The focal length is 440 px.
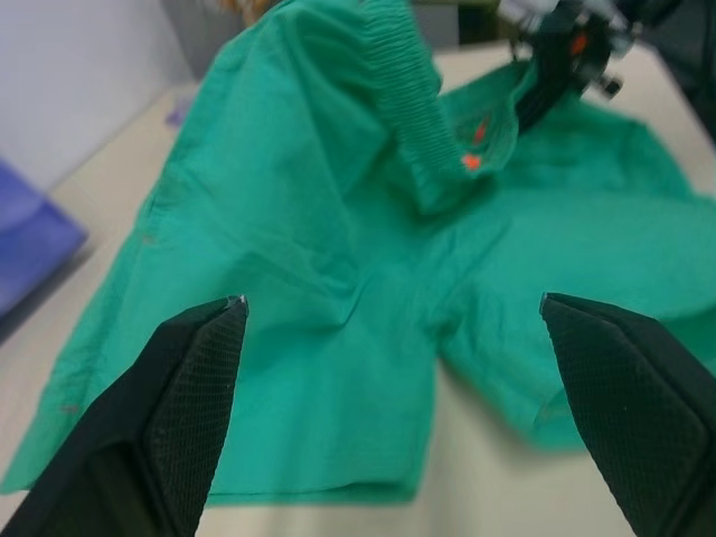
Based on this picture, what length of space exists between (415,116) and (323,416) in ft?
0.610

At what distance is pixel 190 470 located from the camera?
0.228 ft

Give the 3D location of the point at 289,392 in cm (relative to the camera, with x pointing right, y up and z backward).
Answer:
(-4.3, -7.5, -27.2)

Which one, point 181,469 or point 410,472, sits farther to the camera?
point 410,472

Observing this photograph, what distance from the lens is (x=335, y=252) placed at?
277 mm

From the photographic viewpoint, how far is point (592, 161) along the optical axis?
1.170 feet

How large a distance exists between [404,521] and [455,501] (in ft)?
0.091

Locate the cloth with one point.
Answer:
[313,224]

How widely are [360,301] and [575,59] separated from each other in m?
0.223

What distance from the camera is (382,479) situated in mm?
231

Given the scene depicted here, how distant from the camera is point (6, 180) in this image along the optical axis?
0.393 m

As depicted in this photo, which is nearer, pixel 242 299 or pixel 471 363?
pixel 242 299

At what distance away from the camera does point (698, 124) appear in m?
0.398

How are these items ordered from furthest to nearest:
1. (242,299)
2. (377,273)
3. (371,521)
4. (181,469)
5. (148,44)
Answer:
(148,44) → (377,273) → (371,521) → (242,299) → (181,469)

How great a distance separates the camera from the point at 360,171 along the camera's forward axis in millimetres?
287

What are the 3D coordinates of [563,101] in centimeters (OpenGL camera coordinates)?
(15.5, 12.9, -33.1)

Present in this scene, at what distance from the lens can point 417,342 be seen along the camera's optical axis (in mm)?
276

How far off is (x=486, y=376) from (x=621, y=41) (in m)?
0.242
